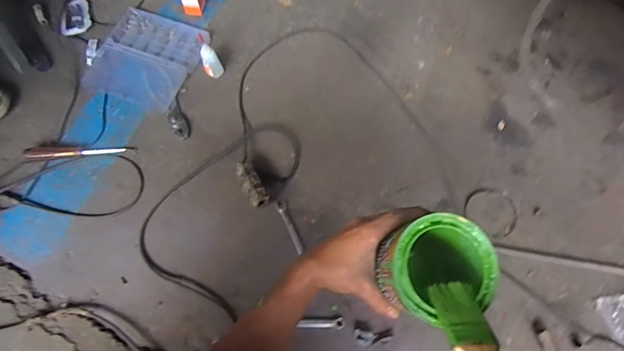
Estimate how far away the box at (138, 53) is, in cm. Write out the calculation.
Edge pixels: (103, 41), (192, 72)
True size parallel to the image plane ≈ 20.5 cm
Apparent size = √((192 − 103)² + (72 − 41)²) = 94 px
Focal length ≈ 400 px
Distance = focal length × true size ÷ apparent size = 400 × 20.5 ÷ 94 = 87.2 cm
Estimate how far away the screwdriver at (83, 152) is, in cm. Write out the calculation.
Edge pixels: (23, 152), (135, 150)
True size parallel to the image plane ≈ 22.6 cm
Apparent size = √((135 − 23)² + (152 − 150)²) = 112 px
Distance = focal length × true size ÷ apparent size = 400 × 22.6 ÷ 112 = 80.7 cm
